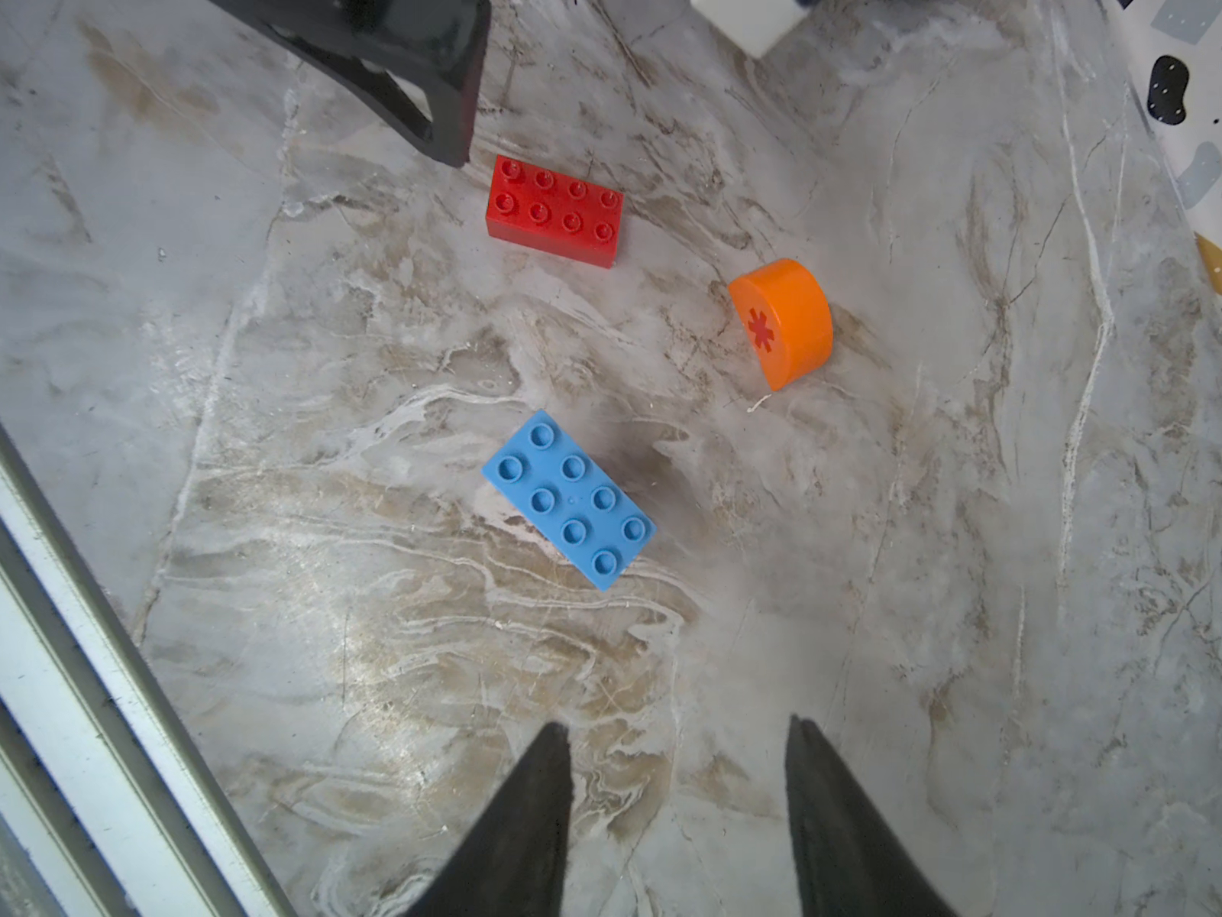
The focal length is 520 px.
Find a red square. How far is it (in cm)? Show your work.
Location: (548, 212)
Edge pixels: (489, 194), (619, 230)
Size in the image = sqrt((619 - 489)^2 + (230 - 194)^2) = 135 px
Actual size ≈ 6.3 cm
Depth = focal length * actual size / size in the image = 520 * 6.3 / 135 = 24.3 cm
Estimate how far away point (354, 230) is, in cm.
25.0
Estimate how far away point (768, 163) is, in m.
0.31
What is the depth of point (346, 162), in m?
0.25
